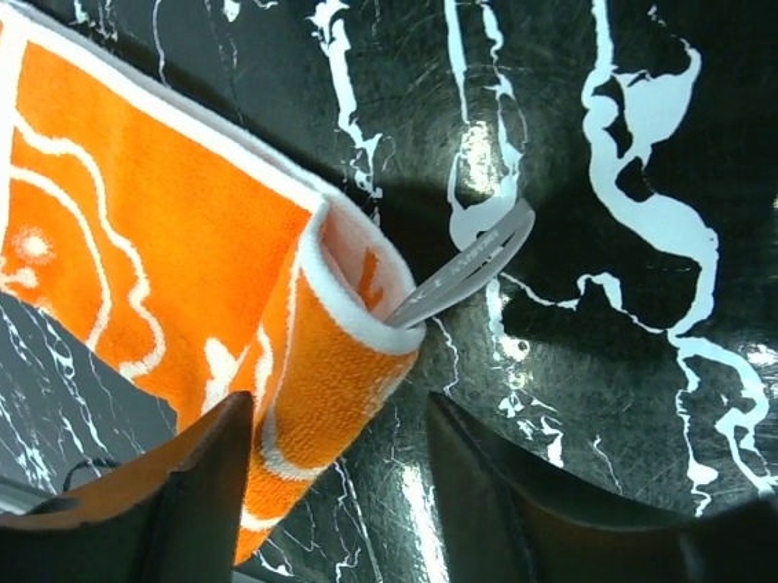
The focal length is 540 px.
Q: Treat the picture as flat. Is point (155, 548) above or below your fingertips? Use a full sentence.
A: In the picture, point (155, 548) is below the fingertips.
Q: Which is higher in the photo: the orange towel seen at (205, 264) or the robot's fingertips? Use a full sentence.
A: In the photo, the orange towel seen at (205, 264) appears higher than the robot's fingertips.
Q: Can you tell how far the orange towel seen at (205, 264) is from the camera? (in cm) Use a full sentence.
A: Measured from the camera, the orange towel is 19.8 cm away.
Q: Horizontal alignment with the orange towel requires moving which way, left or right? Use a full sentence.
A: In this image, the orange towel sits on the gripper's left.
